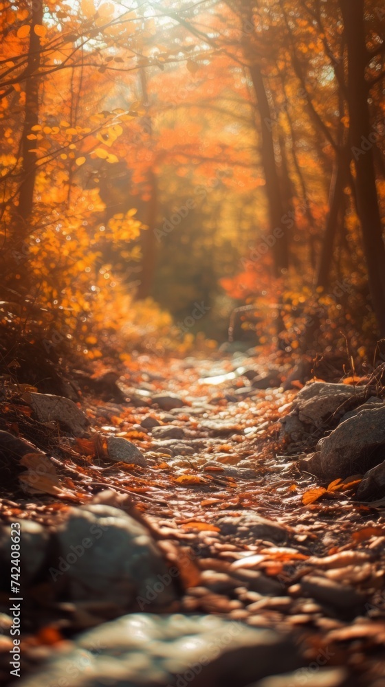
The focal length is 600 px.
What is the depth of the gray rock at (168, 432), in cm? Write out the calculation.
Edge pixels: (151, 431), (184, 432)
Actual span ~ 37.2 cm
Apparent span = sqrt((184 - 151)**2 + (432 - 431)**2) = 33 px
Distance from the camera = focal length * actual span / apparent span = 600 * 37.2 / 33 = 676.4 cm
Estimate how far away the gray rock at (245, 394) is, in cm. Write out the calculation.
Edge pixels: (235, 397), (253, 387)
Actual span ~ 32.5 cm
Apparent span = sqrt((253 - 235)**2 + (397 - 387)**2) = 21 px
Distance from the camera = focal length * actual span / apparent span = 600 * 32.5 / 21 = 928.6 cm
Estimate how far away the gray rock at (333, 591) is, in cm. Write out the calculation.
Edge pixels: (300, 580), (364, 602)
Actual span ~ 31.4 cm
Apparent span = sqrt((364 - 300)**2 + (602 - 580)**2) = 68 px
Distance from the camera = focal length * actual span / apparent span = 600 * 31.4 / 68 = 277.1 cm
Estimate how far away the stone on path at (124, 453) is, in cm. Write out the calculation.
Edge pixels: (107, 452), (146, 460)
Actual span ~ 34.6 cm
Apparent span = sqrt((146 - 107)**2 + (460 - 452)**2) = 40 px
Distance from the camera = focal length * actual span / apparent span = 600 * 34.6 / 40 = 519.0 cm
